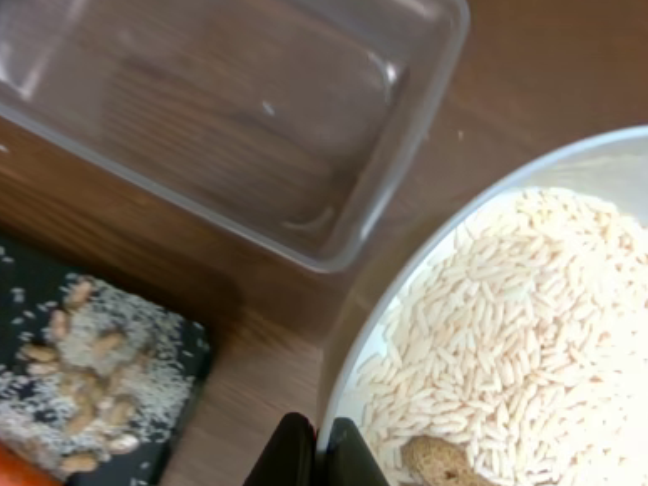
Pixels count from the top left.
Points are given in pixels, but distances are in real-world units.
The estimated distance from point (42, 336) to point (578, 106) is 442 millimeters.
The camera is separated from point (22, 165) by 400 millimeters.
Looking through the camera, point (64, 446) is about 392 millimeters away.
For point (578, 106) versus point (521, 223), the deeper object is point (578, 106).
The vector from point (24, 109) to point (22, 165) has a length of 41 millimeters.
